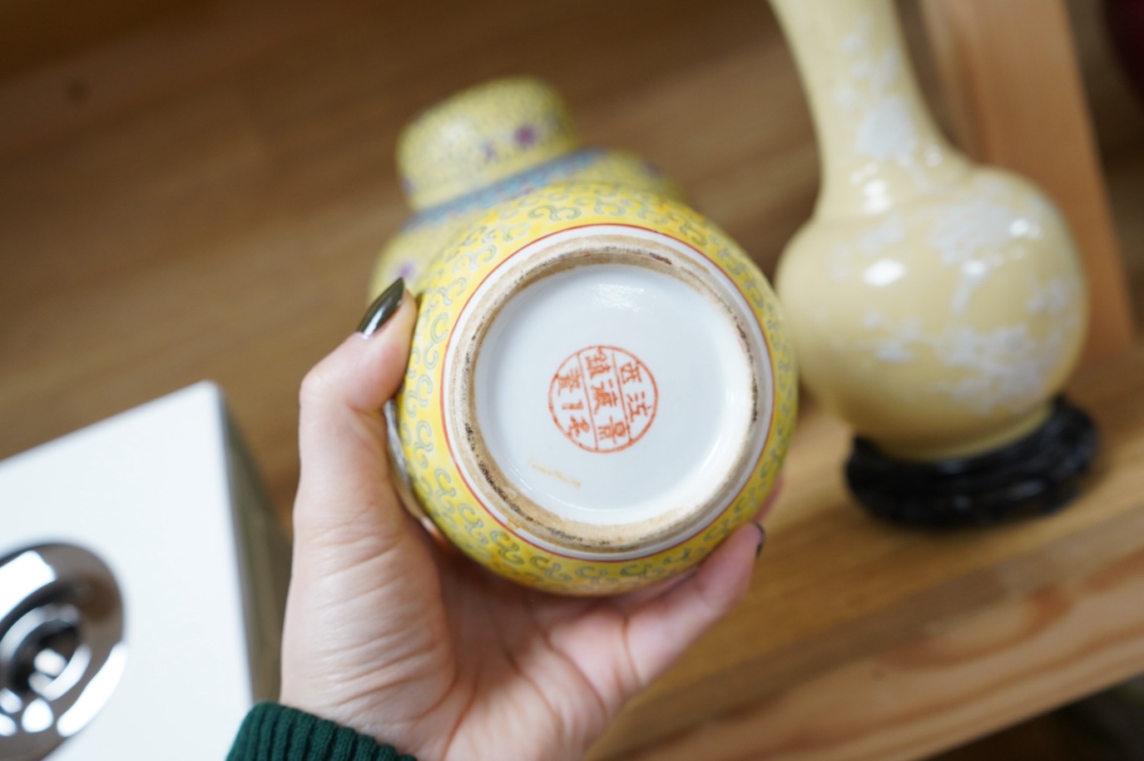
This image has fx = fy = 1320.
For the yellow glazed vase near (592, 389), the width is 9.8 centimeters.
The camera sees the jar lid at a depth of 41.8 centimeters.
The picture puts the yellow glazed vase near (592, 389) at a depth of 31.5 centimeters.
